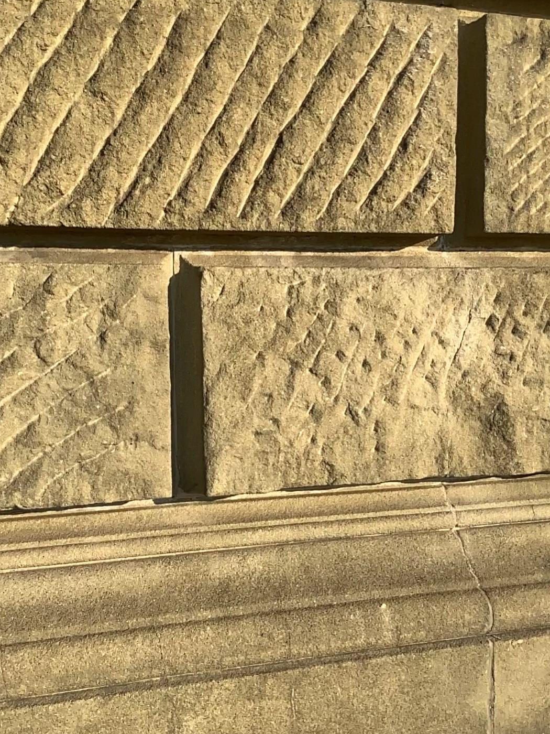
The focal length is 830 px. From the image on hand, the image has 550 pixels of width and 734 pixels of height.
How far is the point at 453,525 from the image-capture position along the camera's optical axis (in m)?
1.79

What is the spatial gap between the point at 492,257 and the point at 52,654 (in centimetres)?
117

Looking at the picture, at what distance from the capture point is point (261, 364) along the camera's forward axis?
5.26ft

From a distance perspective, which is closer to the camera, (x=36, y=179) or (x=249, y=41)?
(x=36, y=179)

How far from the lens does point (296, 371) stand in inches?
63.9

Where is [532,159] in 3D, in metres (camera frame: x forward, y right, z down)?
(1.74, 0.54, -0.43)

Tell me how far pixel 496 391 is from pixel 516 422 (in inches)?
3.4

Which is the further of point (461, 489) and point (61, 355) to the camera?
point (461, 489)

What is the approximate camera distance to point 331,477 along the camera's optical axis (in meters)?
1.67

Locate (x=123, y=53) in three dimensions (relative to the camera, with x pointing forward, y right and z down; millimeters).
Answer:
(1484, -269, -558)

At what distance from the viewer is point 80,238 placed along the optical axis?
150cm

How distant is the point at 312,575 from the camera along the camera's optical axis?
1.66 meters

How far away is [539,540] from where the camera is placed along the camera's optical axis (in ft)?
5.94

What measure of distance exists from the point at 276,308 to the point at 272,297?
0.02m

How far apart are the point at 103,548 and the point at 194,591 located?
7.5 inches

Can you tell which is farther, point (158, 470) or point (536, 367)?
point (536, 367)

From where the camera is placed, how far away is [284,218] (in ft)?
5.20

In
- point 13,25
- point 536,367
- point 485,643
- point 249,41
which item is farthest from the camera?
point 536,367

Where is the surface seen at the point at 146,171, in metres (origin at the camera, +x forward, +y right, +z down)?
(1.51, -0.23, -0.35)

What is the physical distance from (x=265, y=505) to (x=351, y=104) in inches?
32.0

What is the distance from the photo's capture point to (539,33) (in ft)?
5.71

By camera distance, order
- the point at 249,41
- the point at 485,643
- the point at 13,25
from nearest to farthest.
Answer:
the point at 13,25 < the point at 249,41 < the point at 485,643

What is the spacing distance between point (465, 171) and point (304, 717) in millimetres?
1148
